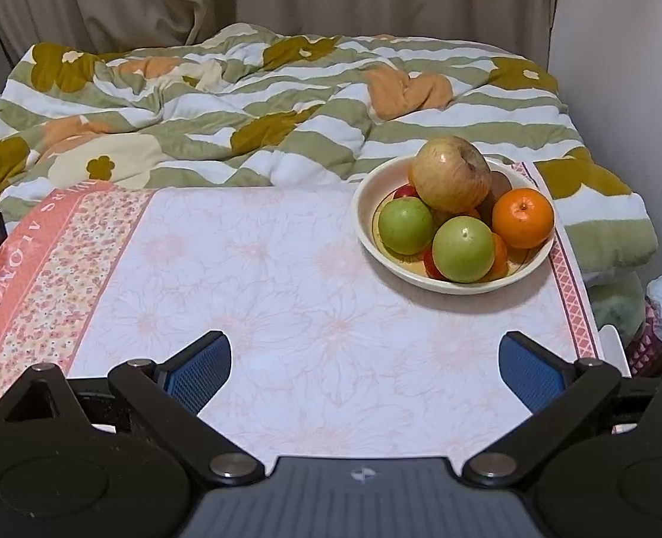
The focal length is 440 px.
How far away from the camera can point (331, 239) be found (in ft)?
1.455

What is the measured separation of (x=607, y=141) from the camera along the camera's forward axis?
0.947 metres

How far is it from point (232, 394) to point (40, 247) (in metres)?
0.331

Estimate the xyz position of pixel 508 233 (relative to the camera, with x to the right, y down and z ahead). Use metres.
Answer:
(0.158, -0.030, 0.372)

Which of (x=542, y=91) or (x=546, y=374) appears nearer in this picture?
(x=546, y=374)

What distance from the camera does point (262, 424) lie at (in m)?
0.319

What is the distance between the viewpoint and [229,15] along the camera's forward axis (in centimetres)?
133.5

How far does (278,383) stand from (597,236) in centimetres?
49.1

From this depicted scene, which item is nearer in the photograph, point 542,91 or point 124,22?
point 542,91

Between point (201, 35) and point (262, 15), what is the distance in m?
0.227

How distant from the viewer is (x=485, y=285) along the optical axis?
13.69 inches

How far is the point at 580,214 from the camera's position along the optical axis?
1.863 ft

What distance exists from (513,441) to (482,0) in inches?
62.85

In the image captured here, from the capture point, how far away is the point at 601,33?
2.853 feet

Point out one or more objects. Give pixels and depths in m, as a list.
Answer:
- large yellowish apple [450, 180]: 0.366 m
- cream bowl [431, 283]: 0.354 m
- orange [523, 218]: 0.364 m
- floral cloth [295, 305]: 0.393 m

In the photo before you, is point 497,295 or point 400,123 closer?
point 497,295

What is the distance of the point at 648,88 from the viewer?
730 millimetres

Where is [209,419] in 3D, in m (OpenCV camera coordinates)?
(-0.095, 0.118, 0.323)
